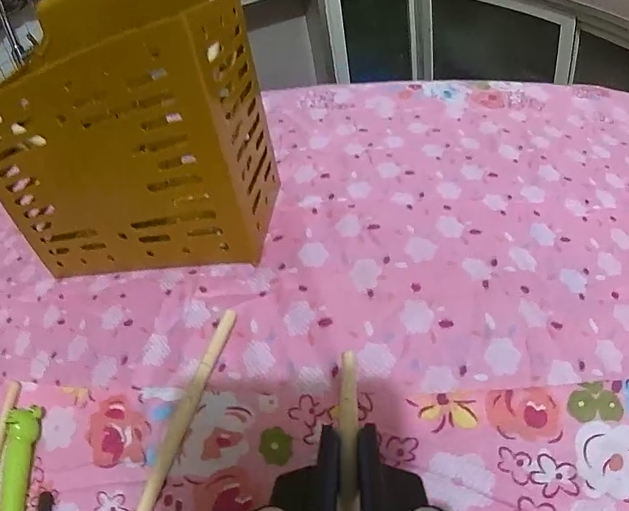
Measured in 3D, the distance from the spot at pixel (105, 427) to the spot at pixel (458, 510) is 15.2cm.
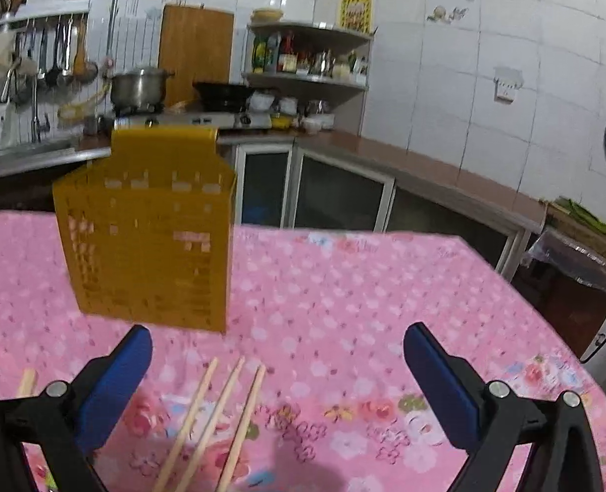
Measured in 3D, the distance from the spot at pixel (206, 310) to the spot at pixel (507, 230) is 89.2cm.
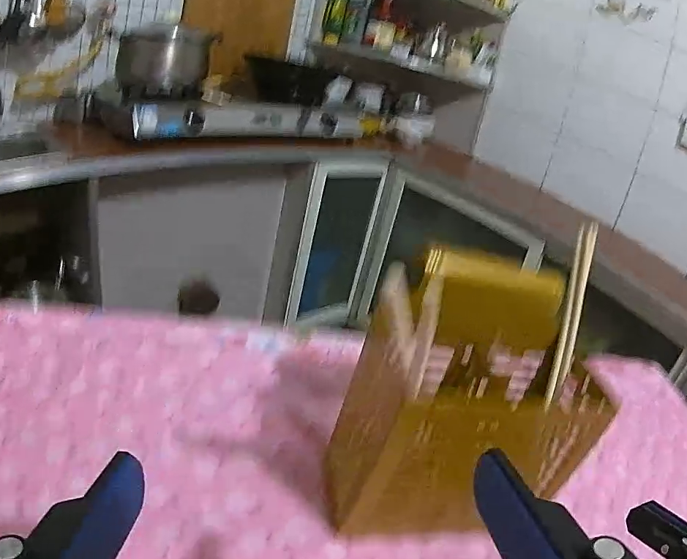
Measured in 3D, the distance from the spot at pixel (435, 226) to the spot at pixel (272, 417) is 111.4cm.
